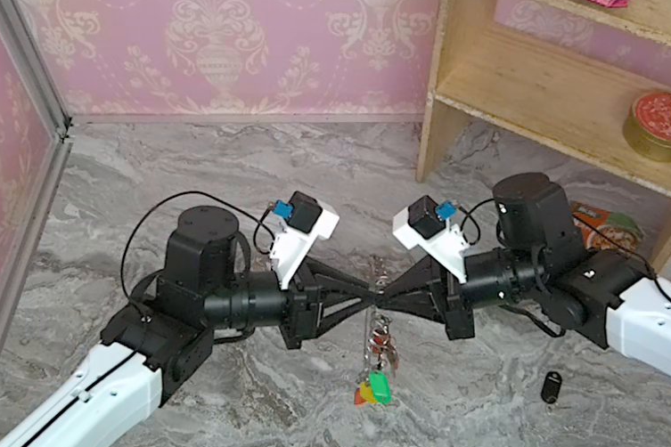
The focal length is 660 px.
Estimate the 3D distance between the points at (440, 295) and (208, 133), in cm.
66.9
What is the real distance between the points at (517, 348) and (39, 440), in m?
0.663
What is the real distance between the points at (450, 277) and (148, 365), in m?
0.303
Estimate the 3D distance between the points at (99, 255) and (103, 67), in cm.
35.8
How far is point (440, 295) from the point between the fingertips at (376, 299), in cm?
7.9
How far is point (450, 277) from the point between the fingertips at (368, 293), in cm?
9.9
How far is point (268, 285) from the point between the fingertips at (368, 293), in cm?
12.0
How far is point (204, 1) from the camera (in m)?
1.085
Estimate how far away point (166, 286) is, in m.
0.614
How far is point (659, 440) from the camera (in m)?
0.857
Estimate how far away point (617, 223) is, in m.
1.070
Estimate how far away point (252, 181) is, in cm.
114.4
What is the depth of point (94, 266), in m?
1.034
